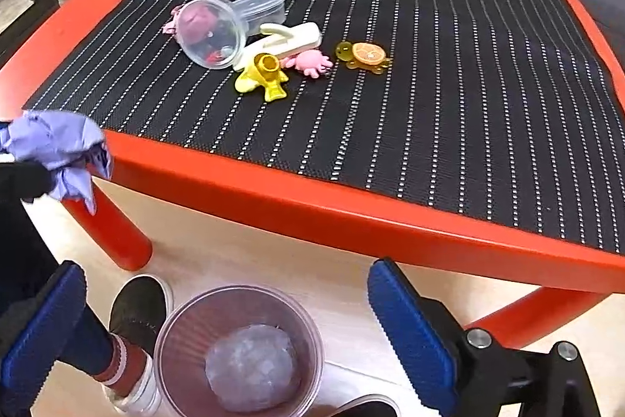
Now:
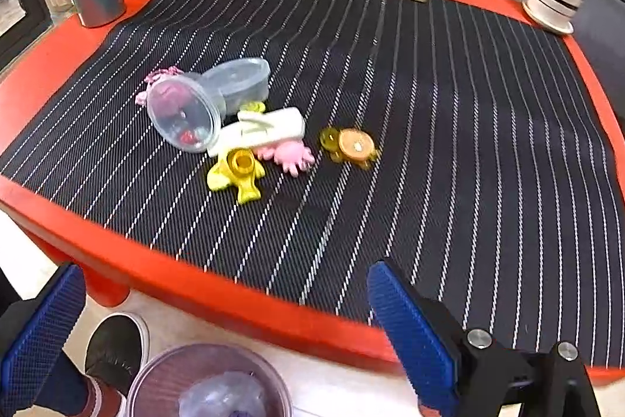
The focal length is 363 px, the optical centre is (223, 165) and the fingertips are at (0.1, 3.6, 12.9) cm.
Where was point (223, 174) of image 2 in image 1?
[250, 78]
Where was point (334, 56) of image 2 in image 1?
out of view
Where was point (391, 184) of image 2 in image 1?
[404, 85]
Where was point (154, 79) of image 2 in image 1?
[181, 8]
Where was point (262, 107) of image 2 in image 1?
[282, 25]
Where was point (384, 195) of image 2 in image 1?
[399, 93]
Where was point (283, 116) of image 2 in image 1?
[301, 29]
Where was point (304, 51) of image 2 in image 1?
out of view
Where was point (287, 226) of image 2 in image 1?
[313, 119]
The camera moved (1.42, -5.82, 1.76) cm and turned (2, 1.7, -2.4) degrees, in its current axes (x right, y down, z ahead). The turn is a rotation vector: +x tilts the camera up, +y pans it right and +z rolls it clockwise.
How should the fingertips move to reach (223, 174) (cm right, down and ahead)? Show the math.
Match in image 1: (250, 78)
Lens distortion: small
With the camera's turn undone = (250, 78) rotated by (-2, -1.7, 2.4) degrees = (242, 92)
Shift in y = 92 - 174 = -82 px
Pixels from centre = 92 - 165 = -73 px
Depth = (focal length × move down - pixels from centre × move ahead) / shift = (363 × (-5.82) - (-73) × 1.76) / (-82) = (-2112.66 - (-128.48)) / (-82) = -1984.18 / (-82) = 24.2 cm
Right of the camera = (x - centre x) × depth / focal length = (223 - 223) × 24.2 / 363 = 0.0 cm
Down from the camera = (y - centre y) × depth / focal length = (174 - 165) × 24.2 / 363 = 0.6 cm
From the fingertips = (right, down, depth) - fingertips = (0.0, 0.6, 24.2) - (0.1, 3.6, 12.9) = (-0.1, -3.0, 11.3) cm
Between the fingers? no
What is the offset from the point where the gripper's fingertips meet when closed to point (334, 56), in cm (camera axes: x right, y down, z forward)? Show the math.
Match in image 1: out of view, so can't triangulate
Depth by eye ≈ 30.9 cm
Right of the camera ≈ 10.1 cm
Down from the camera ≈ -9.9 cm
From the fingertips = (right, down, depth) - fingertips = (10.1, -9.9, 30.9) - (0.1, 3.6, 12.9) = (10.0, -13.5, 18.0) cm
Between the fingers? no
